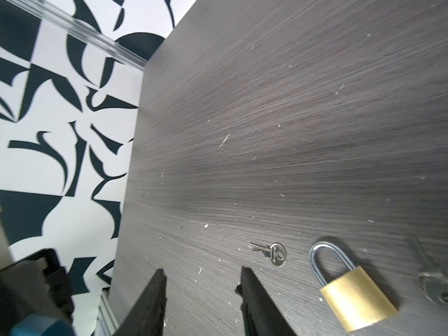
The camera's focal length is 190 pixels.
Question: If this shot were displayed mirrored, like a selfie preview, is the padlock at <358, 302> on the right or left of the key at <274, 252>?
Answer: Left.

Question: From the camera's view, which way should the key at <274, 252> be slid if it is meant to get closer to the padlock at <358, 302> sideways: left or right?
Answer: Right.

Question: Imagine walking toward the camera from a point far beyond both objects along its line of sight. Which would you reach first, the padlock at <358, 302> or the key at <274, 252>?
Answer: The key.

